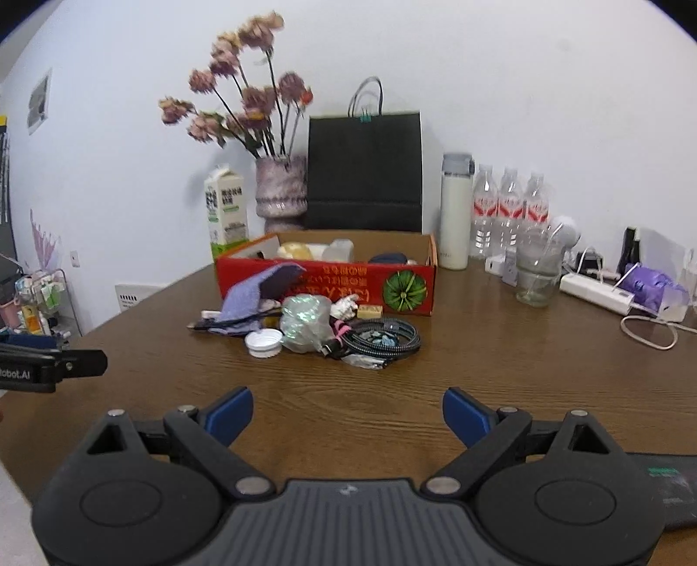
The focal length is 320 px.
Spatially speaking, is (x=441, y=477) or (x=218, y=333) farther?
(x=218, y=333)

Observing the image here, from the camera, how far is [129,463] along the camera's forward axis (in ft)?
0.175

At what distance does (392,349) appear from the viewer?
0.326 m

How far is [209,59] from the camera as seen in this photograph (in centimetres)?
68.8

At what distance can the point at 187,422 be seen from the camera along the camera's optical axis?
78 mm

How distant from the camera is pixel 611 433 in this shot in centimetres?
20.3

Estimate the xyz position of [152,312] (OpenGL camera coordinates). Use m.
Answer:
(-0.328, 0.003, -0.468)

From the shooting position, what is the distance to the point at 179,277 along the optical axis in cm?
103.0

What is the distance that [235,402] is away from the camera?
0.365 feet

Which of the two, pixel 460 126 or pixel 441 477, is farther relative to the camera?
pixel 460 126

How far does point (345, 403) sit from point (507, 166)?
0.672 metres

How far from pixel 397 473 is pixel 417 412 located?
0.068 m

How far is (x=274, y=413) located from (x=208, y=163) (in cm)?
86.5

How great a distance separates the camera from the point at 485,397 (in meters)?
0.272

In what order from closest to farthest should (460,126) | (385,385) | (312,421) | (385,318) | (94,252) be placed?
(312,421) → (385,385) → (385,318) → (460,126) → (94,252)

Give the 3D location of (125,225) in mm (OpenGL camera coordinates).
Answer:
(-875, 346, -1009)

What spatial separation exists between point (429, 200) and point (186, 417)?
75.1 cm

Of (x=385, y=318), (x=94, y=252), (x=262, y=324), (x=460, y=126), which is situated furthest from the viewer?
(x=94, y=252)

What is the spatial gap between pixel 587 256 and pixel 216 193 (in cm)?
87.0

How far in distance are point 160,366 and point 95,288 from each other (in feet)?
4.468

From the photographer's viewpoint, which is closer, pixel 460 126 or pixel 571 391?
pixel 571 391

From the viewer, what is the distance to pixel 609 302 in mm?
428

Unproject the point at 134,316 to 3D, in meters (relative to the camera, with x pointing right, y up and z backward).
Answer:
(-0.356, -0.005, -0.453)
